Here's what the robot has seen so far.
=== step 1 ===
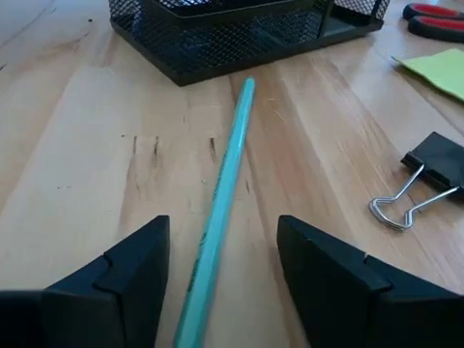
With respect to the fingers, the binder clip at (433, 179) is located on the right.
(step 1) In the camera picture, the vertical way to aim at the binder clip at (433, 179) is up.
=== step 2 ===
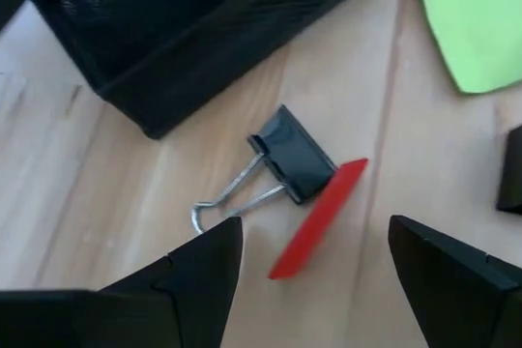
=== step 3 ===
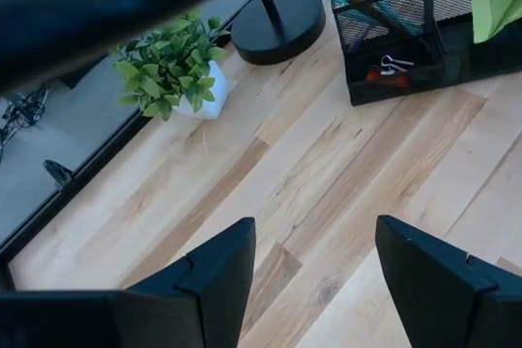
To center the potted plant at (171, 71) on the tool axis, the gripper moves 0.147m to the left and 0.046m up.
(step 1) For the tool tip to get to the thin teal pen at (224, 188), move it 0.001m to the left, 0.014m up and 0.004m forward.
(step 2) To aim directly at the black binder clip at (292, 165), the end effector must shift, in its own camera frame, up.
